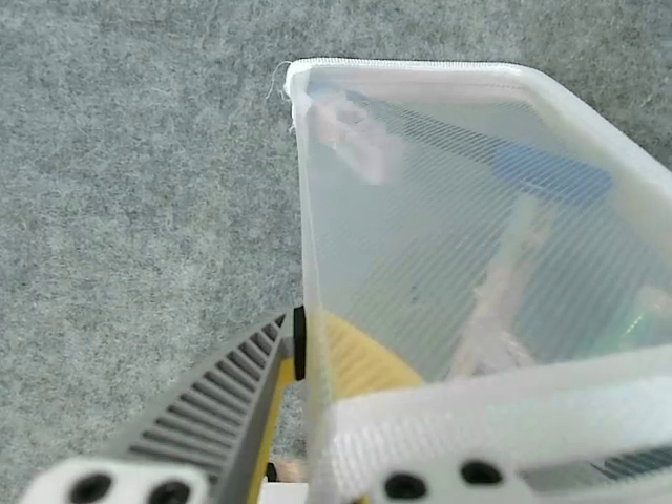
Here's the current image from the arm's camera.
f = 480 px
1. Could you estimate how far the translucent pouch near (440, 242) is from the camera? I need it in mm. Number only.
169
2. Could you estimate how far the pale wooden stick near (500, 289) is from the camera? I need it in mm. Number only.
163
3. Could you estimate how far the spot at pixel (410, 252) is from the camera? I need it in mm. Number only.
166
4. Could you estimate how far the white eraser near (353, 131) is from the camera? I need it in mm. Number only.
179
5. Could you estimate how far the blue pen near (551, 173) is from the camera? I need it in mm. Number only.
175
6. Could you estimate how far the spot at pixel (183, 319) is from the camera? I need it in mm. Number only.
192
